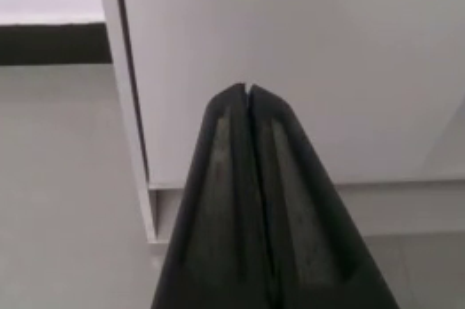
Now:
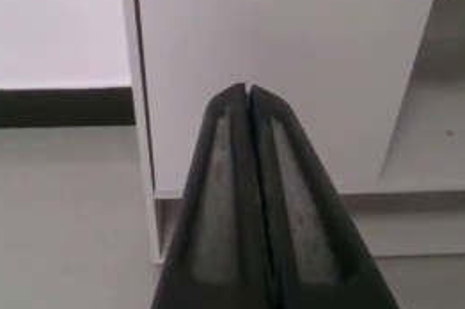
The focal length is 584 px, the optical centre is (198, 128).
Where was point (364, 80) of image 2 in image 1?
[420, 66]
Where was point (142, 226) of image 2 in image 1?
[134, 193]
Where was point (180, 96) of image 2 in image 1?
[177, 85]
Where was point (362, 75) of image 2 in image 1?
[419, 59]
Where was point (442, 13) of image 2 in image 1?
out of view
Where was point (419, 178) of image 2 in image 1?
out of view
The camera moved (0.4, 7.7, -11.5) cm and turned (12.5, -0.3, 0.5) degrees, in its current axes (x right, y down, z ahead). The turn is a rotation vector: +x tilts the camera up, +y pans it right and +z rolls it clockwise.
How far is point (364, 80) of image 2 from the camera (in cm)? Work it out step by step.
Match in image 1: (420, 66)
Lens distortion: small
Without the rotation = (420, 66) rotated by (-12.5, 0.3, -0.5) degrees = (424, 192)
Parallax in y = 192 - 80 = 112 px
Pixels from centre = 192 - 128 = 64 px
Depth = (focal length × move down - pixels from centre × move ahead) / parallax = (584 × 7.7 - 64 × (-11.5)) / 112 = (4496.8 - (-736)) / 112 = 5232.8 / 112 = 46.7 cm
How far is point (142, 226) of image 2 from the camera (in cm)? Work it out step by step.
Match in image 1: (134, 193)
Lens distortion: small
Without the rotation = (134, 193) rotated by (-12.5, 0.3, -0.5) degrees = (135, 328)
Parallax in y = 328 - 226 = 102 px
Pixels from centre = 328 - 128 = 200 px
Depth = (focal length × move down - pixels from centre × move ahead) / parallax = (584 × 7.7 - 200 × (-11.5)) / 102 = (4496.8 - (-2300)) / 102 = 6796.8 / 102 = 66.6 cm
